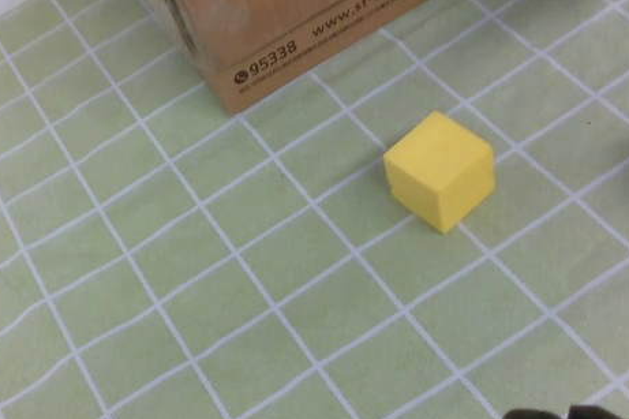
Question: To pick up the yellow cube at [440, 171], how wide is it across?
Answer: around 5.0 cm

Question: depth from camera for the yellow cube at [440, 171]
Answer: around 38.1 cm

